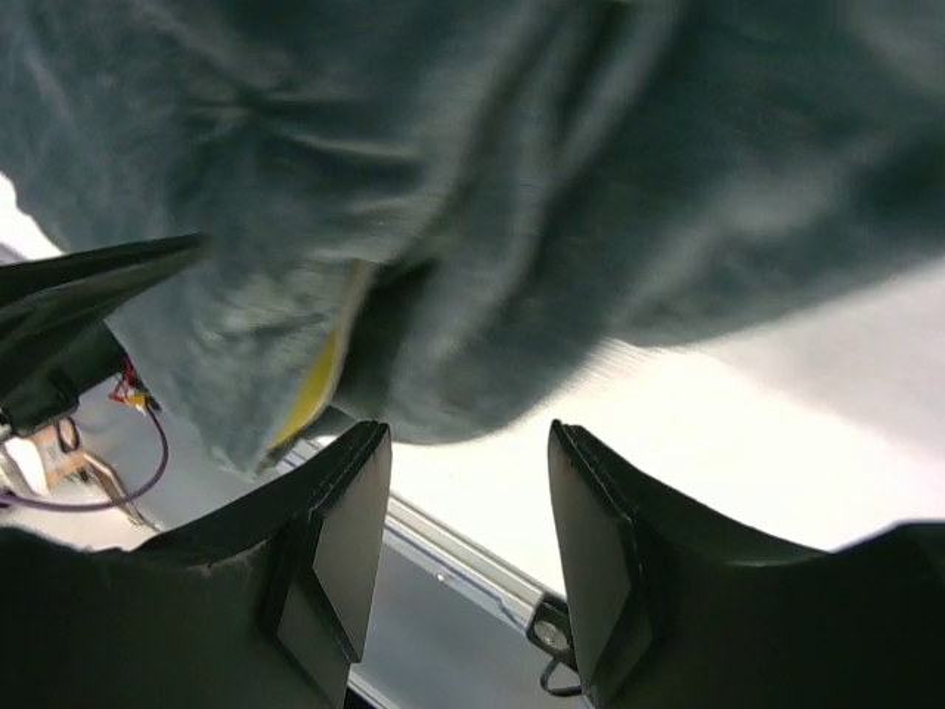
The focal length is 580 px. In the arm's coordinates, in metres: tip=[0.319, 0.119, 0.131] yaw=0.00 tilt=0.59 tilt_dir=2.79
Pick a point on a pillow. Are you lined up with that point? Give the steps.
Pillow: at (319, 378)
Going straight down, the gripper lands at: (586, 281)
Error right in the image: about -0.099 m
Error up in the image: about -0.061 m
Image right, in the arm's axes = (cos(yaw), sin(yaw)) = (cos(0.00), sin(0.00)) = (1.000, 0.000)
Image up, in the arm's axes = (-sin(yaw), cos(yaw)) = (0.000, 1.000)
Move = error right * image right + error up * image up = -0.099 * (1.000, 0.000) + (-0.061) * (0.000, 1.000) = (-0.099, -0.061) m
New position = tip + move = (0.319, 0.119) + (-0.099, -0.061) = (0.220, 0.058) m
Distance to move = sqrt((-0.099)^2 + (-0.061)^2) = 0.116 m
Lined up (within 0.02 m)? 0.116 >= 0.02, so no
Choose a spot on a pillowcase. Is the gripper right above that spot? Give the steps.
Pillowcase: at (591, 177)
Going straight down, the gripper lands at: (586, 281)
Error right in the image: about -0.006 m
Error up in the image: about 0.035 m
Image right, in the arm's axes = (cos(yaw), sin(yaw)) = (cos(0.00), sin(0.00)) = (1.000, 0.000)
Image up, in the arm's axes = (-sin(yaw), cos(yaw)) = (0.000, 1.000)
Move = error right * image right + error up * image up = -0.006 * (1.000, 0.000) + 0.035 * (0.000, 1.000) = (-0.006, 0.035) m
New position = tip + move = (0.319, 0.119) + (-0.006, 0.035) = (0.313, 0.154) m
Distance to move = sqrt((-0.006)^2 + 0.035^2) = 0.036 m
Lined up (within 0.02 m)? 0.036 >= 0.02, so no
